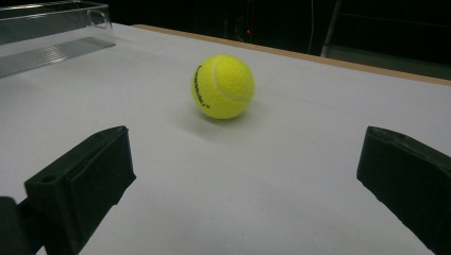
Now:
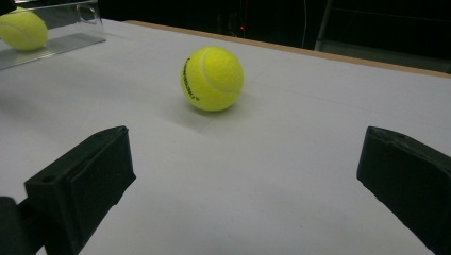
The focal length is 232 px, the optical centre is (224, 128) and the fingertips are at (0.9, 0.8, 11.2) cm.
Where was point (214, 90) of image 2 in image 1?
[225, 98]
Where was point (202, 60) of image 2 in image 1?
[214, 68]
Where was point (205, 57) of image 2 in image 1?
[217, 66]
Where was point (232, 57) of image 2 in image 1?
[244, 66]
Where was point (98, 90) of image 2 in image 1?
[107, 95]
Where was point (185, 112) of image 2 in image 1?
[195, 119]
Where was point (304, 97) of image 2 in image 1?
[314, 105]
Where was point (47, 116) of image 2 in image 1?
[56, 118]
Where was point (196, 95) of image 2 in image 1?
[206, 102]
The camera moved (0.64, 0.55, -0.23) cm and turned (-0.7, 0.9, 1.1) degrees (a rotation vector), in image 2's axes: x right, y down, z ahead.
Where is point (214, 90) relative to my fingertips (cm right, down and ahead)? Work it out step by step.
Same point in image 1: (225, 98)
Lens distortion: small
With the camera's turn undone = (225, 98) rotated by (0.7, -0.9, -1.1) degrees = (221, 95)
Parallax in x = 221 − 214 = 7 px, too small to triangulate
Estimated depth ≈ 21.8 cm
Right of the camera = (x − centre x) × depth / focal length = (214 − 224) × 21.8 / 232 = -0.9 cm
Down from the camera = (y − centre y) × depth / focal length = (90 − 128) × 21.8 / 232 = -3.6 cm
Offset = (right, down, depth) − fingertips = (-0.9, -3.6, 21.8) − (0.9, 0.8, 11.2) = (-1.8, -4.4, 10.6) cm
Between the fingers? no
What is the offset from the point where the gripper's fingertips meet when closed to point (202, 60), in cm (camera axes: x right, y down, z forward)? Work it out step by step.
Same point in image 1: (214, 68)
Lens distortion: small
With the camera's turn undone = (214, 68) rotated by (0.7, -0.9, -1.1) degrees = (209, 65)
Parallax in x = 209 − 202 = 7 px, too small to triangulate
Estimated depth ≈ 21.6 cm
Right of the camera = (x − centre x) × depth / focal length = (202 − 224) × 21.6 / 232 = -2.0 cm
Down from the camera = (y − centre y) × depth / focal length = (60 − 128) × 21.6 / 232 = -6.3 cm
Offset = (right, down, depth) − fingertips = (-2.0, -6.3, 21.6) − (0.9, 0.8, 11.2) = (-2.9, -7.1, 10.4) cm
Between the fingers? no
